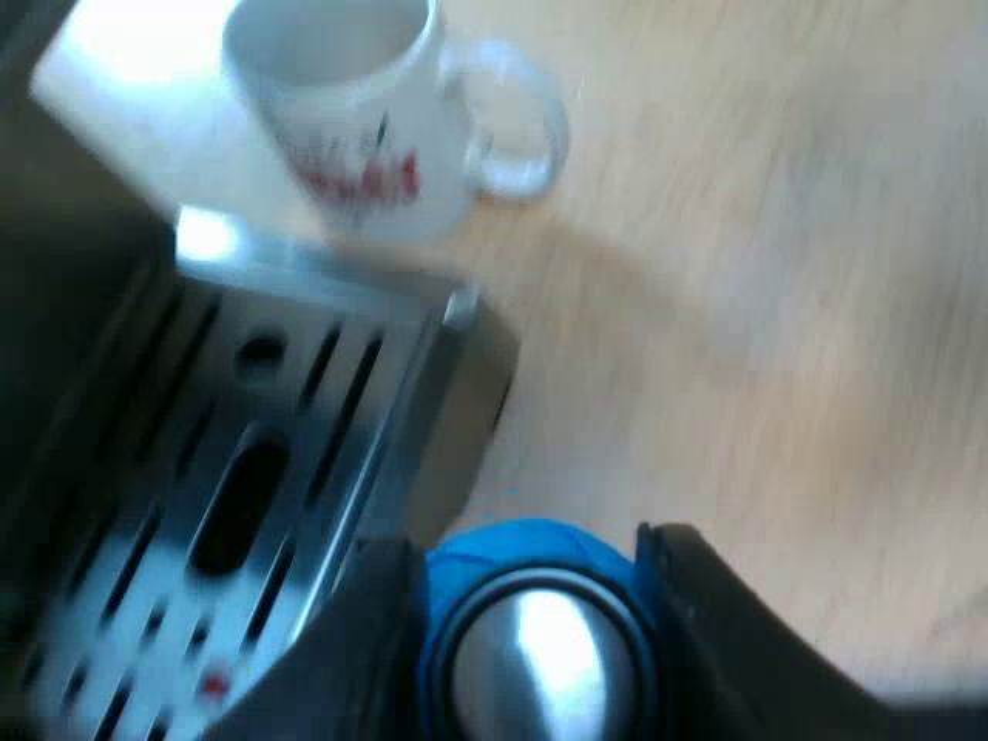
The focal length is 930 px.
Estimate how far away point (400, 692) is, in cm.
10.2
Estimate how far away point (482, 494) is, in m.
0.348
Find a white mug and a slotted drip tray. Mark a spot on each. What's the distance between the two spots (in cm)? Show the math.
White mug: pixel (365, 108), depth ≈ 32.8 cm
Slotted drip tray: pixel (224, 433), depth ≈ 31.1 cm
Difference across the image ≈ 12.1 cm
Depth difference = 32.8 − 31.1 = 1.7 cm
Distance = √(difference across the image² + depth difference²) = √(12.1² + 1.7²) = 12.2 cm
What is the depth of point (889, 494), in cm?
32.5
